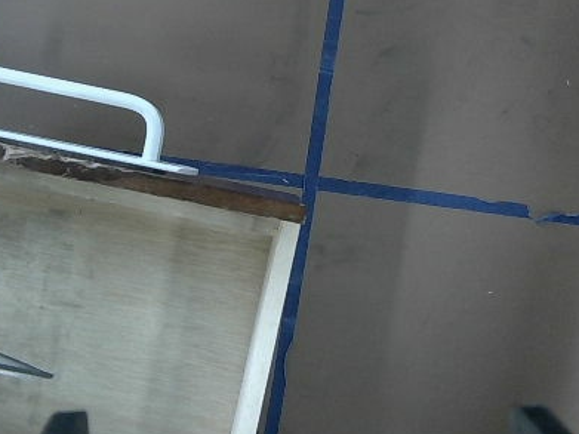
Measured from the camera, the point at x=345, y=242 is 0.494 meters away.
In camera coordinates, the point at x=24, y=274 has a depth of 0.372 meters.
The estimated depth of the point at x=362, y=131 from the camera is 0.476 meters.
A straight line from the point at x=345, y=225 to the point at x=24, y=274 would be 0.222 meters long.
From the lens, the point at x=111, y=58 is about 0.462 meters away.
